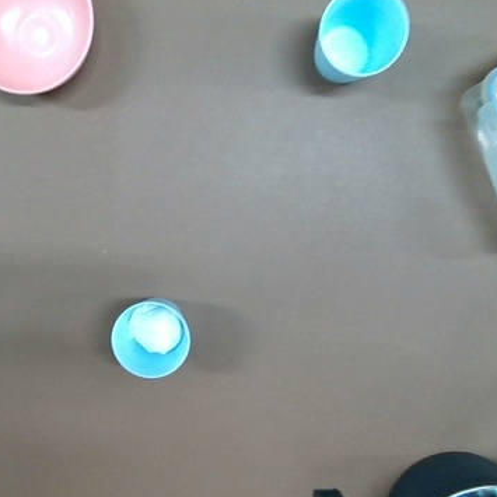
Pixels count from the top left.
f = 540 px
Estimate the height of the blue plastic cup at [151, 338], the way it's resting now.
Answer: 4.1 cm
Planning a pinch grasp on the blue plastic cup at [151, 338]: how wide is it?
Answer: 8.2 cm
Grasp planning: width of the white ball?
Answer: 5.9 cm
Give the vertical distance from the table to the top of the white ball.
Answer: 1.9 cm
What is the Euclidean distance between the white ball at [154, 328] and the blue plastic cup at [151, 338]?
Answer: 1.1 cm
